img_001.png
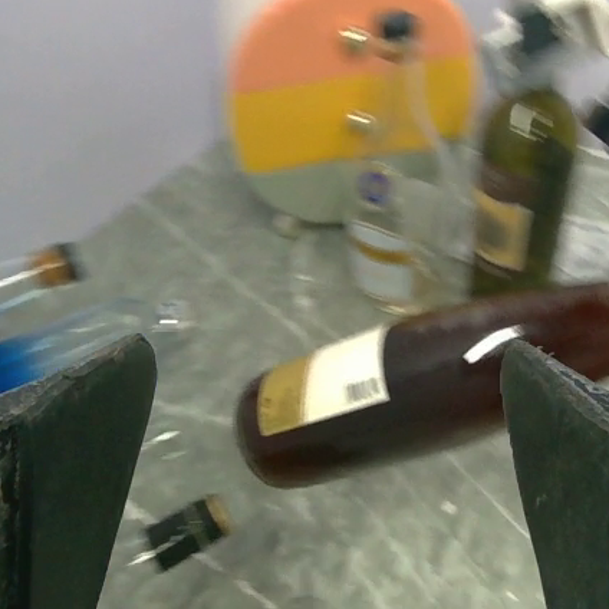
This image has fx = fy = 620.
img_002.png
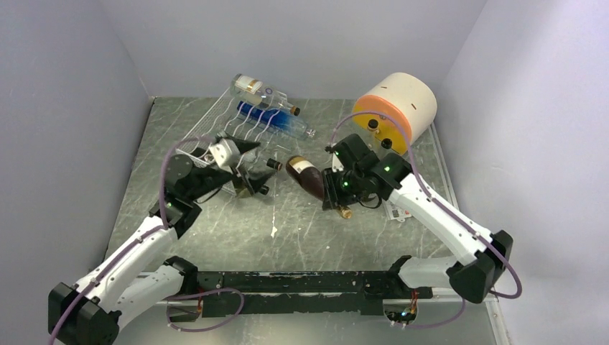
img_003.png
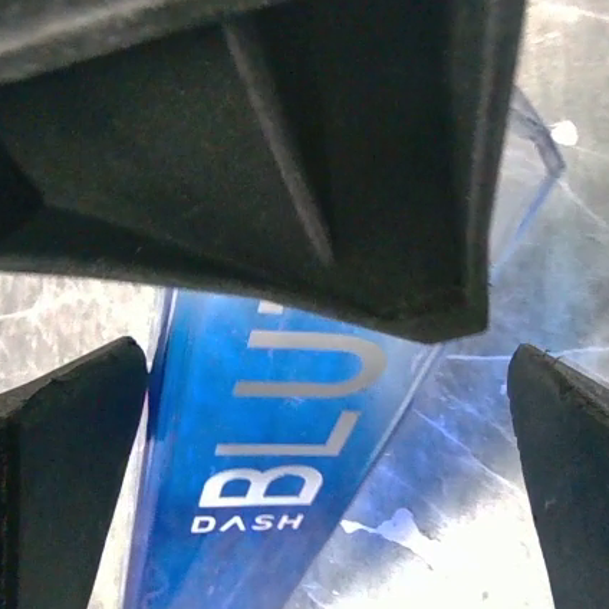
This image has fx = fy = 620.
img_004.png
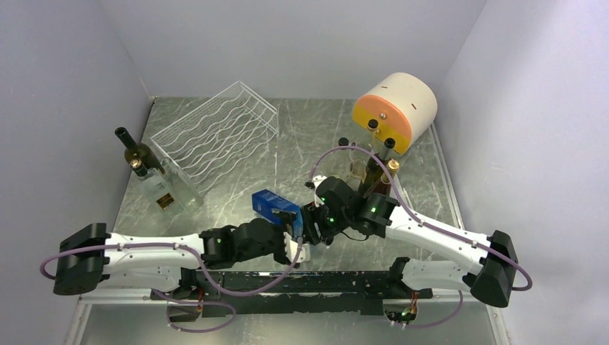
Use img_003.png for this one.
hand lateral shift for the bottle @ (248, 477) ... Left 0.018 m.
